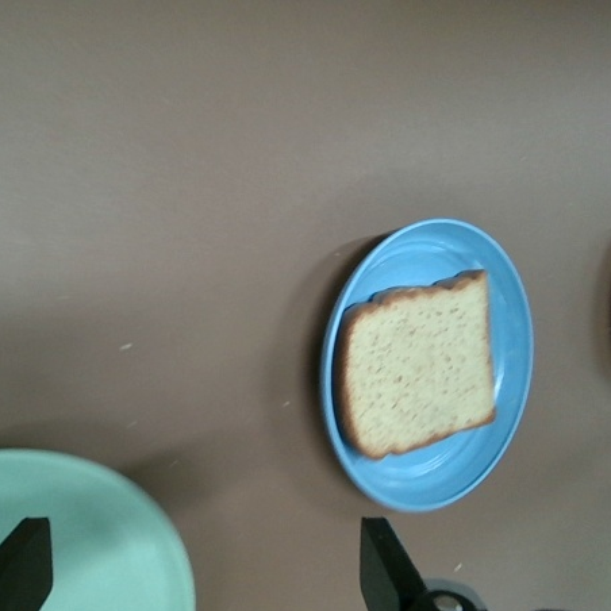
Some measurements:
> hand right of the bread slice?
[a] No
[b] Yes
a
> Is the bread slice down or up from the blue plate at pixel (427, 479), going by the image?
[a] up
[b] down
a
> Which side of the blue plate at pixel (427, 479) are the jaws on in the picture, left or right?
[a] left
[b] right
a
